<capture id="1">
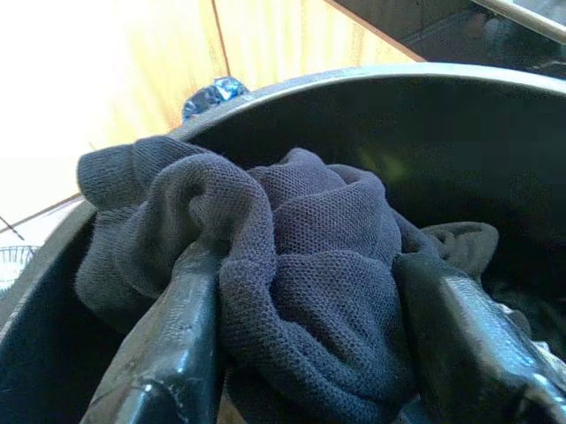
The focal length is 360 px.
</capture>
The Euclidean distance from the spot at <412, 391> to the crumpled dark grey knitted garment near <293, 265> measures 0.038 m.
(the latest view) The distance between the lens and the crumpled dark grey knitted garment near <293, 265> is 0.079 m.
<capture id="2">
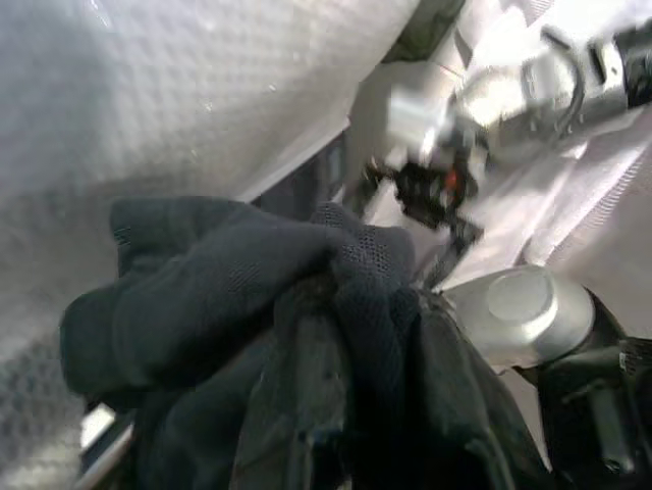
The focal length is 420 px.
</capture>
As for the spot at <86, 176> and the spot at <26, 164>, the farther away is the spot at <86, 176>.
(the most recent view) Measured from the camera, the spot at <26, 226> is 0.146 m away.
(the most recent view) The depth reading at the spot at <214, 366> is 0.107 m.
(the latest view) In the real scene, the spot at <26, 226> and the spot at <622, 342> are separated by 0.344 m, point to point.
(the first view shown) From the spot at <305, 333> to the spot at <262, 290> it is 0.012 m.
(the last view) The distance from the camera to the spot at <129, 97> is 0.142 m.
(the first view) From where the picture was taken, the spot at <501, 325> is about 0.061 m away.
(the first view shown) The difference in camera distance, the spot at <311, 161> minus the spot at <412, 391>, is 0.033 m.
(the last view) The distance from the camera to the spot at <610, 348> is 0.285 m.
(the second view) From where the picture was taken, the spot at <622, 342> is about 0.281 m away.
